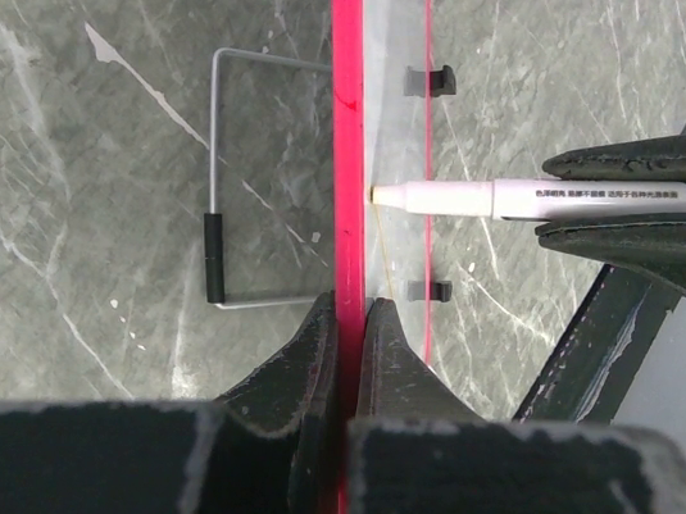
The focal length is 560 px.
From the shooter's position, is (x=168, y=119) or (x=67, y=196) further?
(x=168, y=119)

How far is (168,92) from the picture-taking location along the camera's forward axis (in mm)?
317

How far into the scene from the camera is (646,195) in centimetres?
11.6

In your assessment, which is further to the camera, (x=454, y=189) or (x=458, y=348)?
(x=458, y=348)

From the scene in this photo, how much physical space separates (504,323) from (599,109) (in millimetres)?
228

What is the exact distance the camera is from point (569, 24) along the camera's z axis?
47.7 centimetres

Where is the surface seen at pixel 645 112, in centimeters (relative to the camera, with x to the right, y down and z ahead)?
(31.4, -15.0, 54.6)

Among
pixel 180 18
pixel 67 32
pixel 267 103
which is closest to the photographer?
pixel 67 32

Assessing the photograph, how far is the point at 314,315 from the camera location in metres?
0.124

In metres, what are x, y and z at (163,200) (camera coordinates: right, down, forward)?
(-0.101, -0.032, 0.322)

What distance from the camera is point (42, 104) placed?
0.288 meters

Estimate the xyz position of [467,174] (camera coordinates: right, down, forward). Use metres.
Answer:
(0.099, -0.065, 0.432)

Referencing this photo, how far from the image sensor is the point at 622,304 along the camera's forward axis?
0.547 metres

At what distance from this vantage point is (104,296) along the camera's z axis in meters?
0.311

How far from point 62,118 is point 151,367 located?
0.143m

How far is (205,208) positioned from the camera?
0.333 metres

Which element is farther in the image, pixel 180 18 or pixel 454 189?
pixel 180 18

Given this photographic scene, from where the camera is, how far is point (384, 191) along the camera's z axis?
13.4 centimetres

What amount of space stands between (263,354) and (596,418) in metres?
0.366

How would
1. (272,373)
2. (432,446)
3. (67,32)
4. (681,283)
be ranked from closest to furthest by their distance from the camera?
(432,446) < (272,373) < (681,283) < (67,32)

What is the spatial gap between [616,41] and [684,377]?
15.41 inches

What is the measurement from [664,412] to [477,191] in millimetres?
615

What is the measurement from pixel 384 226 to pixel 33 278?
22.4cm
